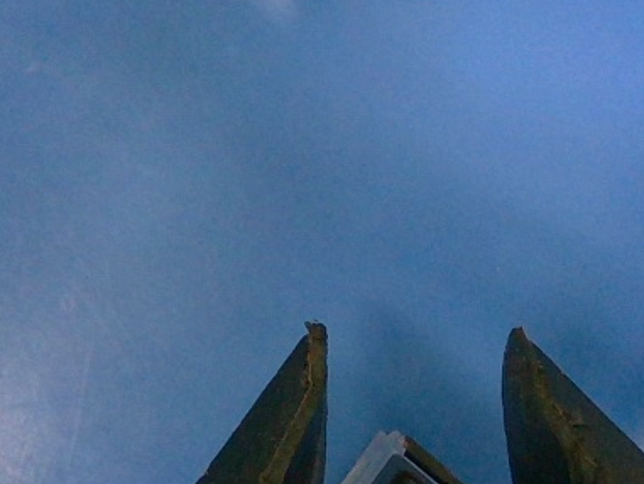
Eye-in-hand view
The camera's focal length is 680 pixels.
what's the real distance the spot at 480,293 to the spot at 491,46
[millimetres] ~57 millimetres
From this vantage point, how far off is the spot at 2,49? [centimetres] ~13.8 centimetres
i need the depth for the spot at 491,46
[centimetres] ~15.2 centimetres
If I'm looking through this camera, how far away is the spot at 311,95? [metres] ~0.144 metres
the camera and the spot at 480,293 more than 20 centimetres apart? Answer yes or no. no
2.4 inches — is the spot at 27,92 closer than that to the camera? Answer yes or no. no
